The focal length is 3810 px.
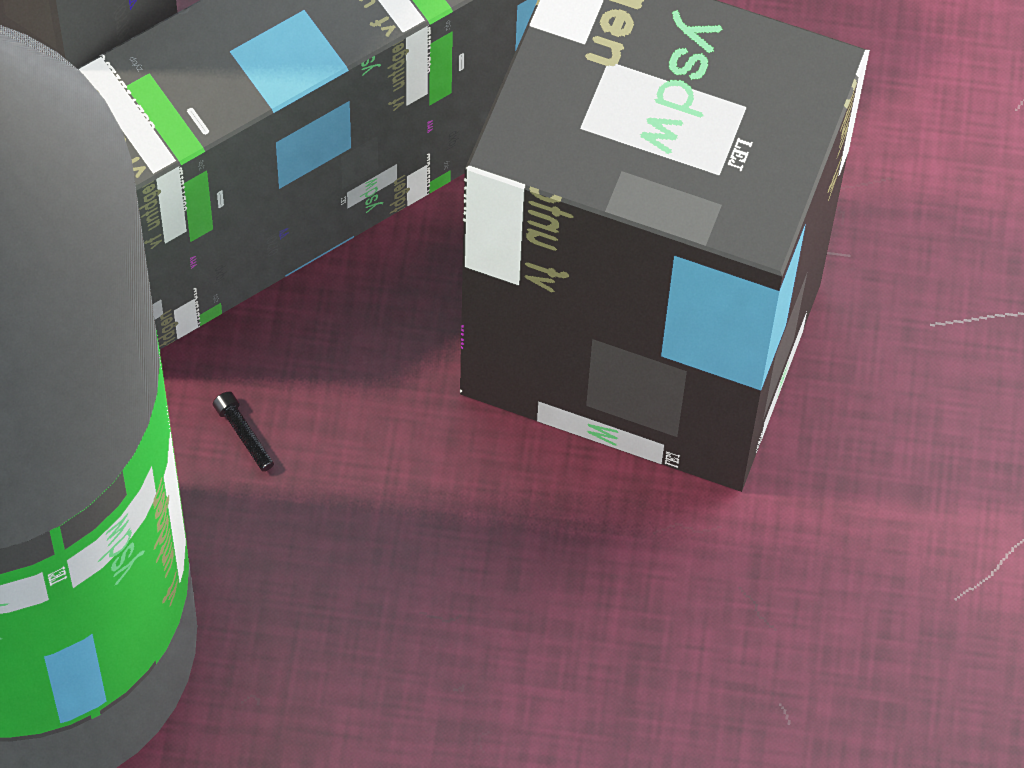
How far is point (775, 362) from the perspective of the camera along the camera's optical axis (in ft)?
3.128

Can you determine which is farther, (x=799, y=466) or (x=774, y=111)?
(x=799, y=466)

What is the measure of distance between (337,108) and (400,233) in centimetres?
7.6

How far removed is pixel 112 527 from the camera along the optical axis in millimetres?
839

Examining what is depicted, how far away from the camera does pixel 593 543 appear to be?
98.7 cm

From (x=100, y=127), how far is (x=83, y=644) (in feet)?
0.535

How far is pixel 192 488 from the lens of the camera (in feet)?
3.251

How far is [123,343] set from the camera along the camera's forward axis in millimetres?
781

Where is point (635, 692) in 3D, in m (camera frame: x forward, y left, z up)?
(0.969, -0.031, -0.079)

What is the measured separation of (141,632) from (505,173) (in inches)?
5.46

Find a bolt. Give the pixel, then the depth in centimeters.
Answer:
[242,428], 99.3 centimeters

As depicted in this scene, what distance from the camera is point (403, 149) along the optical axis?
0.997 m

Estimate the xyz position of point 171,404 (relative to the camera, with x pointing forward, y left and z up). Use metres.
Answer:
(1.001, 0.090, -0.005)

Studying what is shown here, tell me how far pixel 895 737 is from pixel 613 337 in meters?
0.127

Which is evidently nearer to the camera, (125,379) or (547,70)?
(125,379)

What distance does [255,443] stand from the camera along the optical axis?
99.1 cm

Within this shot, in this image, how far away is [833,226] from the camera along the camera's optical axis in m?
1.028

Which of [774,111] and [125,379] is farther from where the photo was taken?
[774,111]
